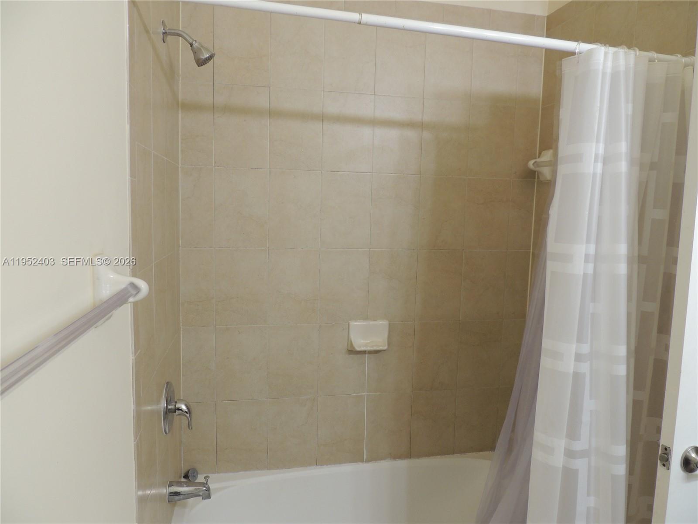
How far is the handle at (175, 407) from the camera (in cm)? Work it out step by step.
Opposite edges: (167, 381), (168, 434)
Real size ~ 16.9 cm
Apparent size = sqrt((168 - 167)**2 + (434 - 381)**2) = 53 px
Focal length ~ 480 px
Depth = focal length * real size / apparent size = 480 * 16.9 / 53 = 153.1 cm
